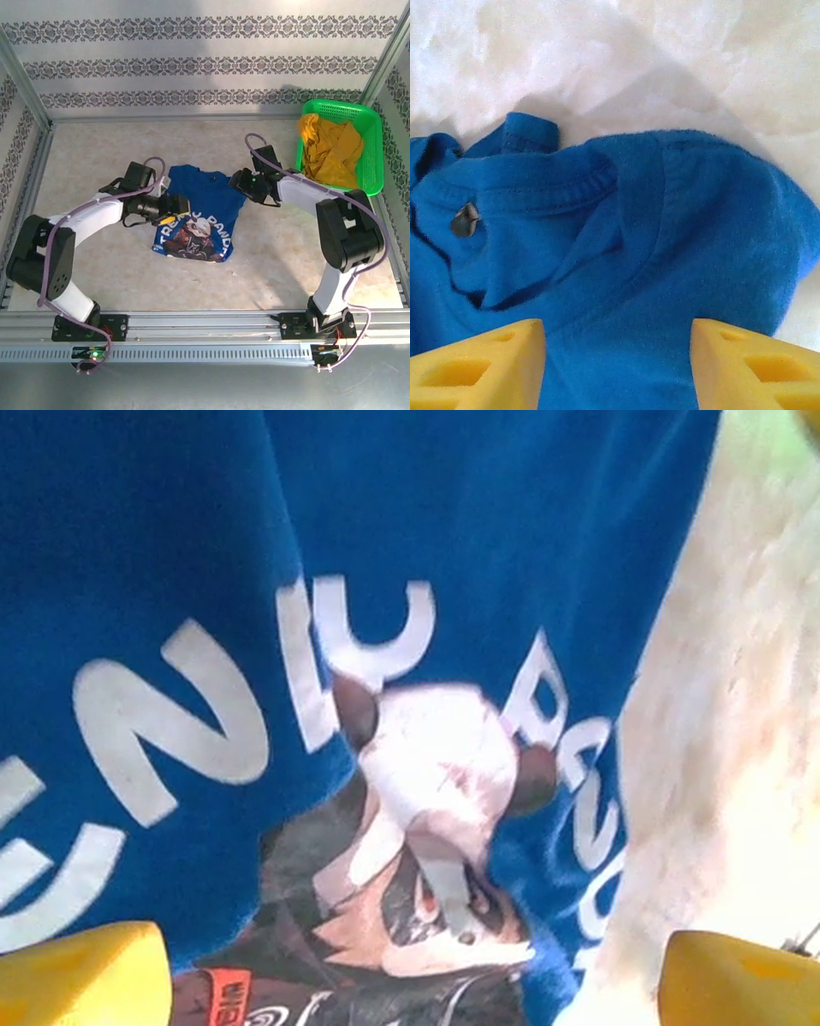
The royal-blue cotton t-shirt near (192, 476) sits 11.3 cm from the camera.
The 3D distance between the royal-blue cotton t-shirt near (192, 476) and pixel (448, 680) comes to 7.2 cm.
Pixel (468, 696) is at a depth of 16.9 cm.
Pixel (206, 885) has a depth from the camera of 12.7 cm.
Depth comparison of pixel (448, 680) and pixel (631, 424): the farther is pixel (631, 424).
From the lens, pixel (540, 919) is about 21.3 cm away.
